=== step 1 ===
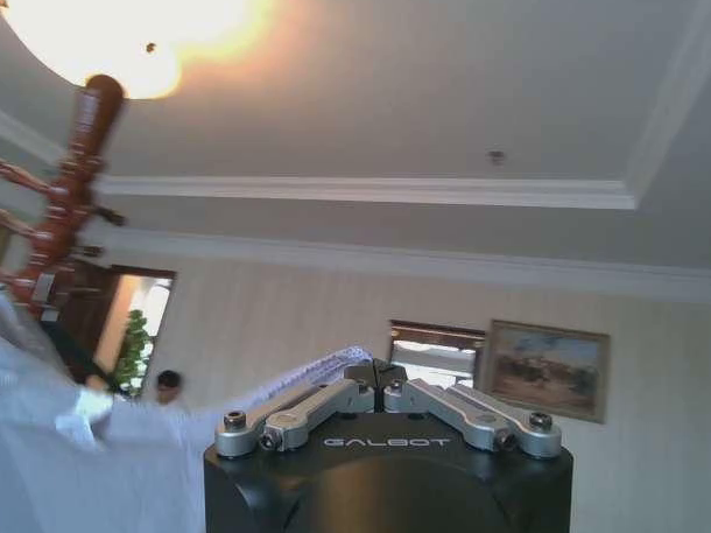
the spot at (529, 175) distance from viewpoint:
2.64 metres
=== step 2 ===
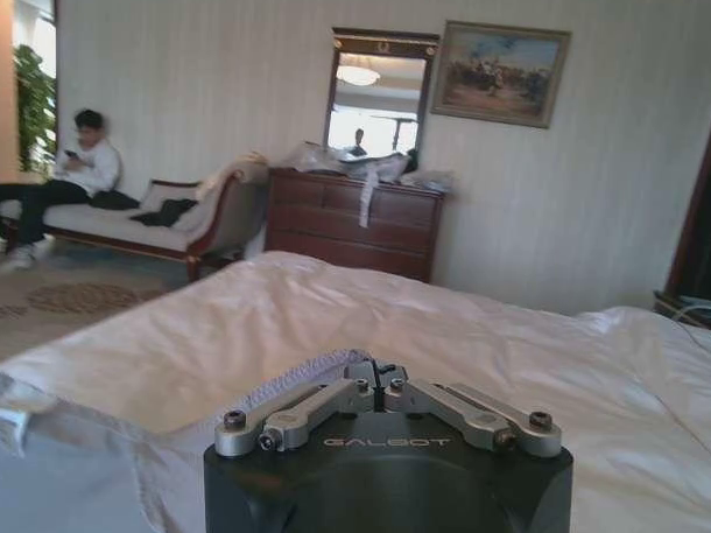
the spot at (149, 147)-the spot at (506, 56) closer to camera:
the spot at (506, 56)
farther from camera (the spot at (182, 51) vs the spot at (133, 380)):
the spot at (182, 51)
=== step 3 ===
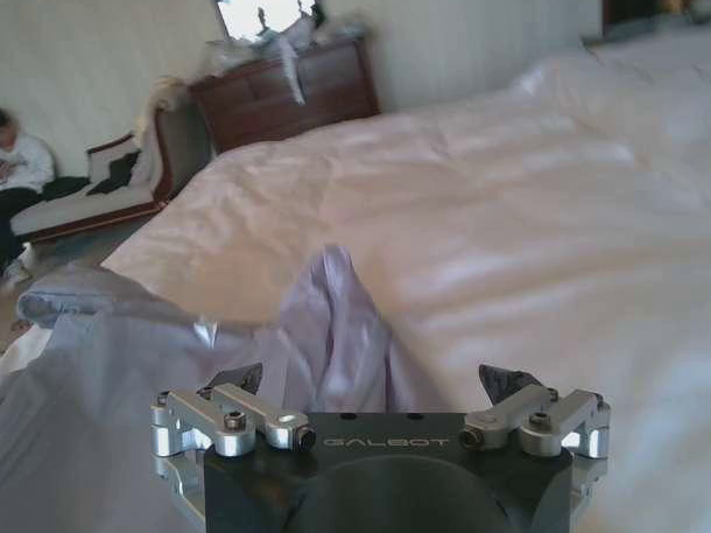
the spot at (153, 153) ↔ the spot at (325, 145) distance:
1.99 metres
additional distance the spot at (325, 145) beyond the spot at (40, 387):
0.97 metres
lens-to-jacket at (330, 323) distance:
0.45 metres
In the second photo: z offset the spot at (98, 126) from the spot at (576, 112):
0.61 metres
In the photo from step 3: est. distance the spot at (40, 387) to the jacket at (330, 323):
0.29 metres
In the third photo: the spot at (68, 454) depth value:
0.41 metres
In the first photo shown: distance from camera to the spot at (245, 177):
3.39 metres
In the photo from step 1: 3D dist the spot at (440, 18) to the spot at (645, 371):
2.74 metres
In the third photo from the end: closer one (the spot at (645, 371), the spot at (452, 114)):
the spot at (452, 114)
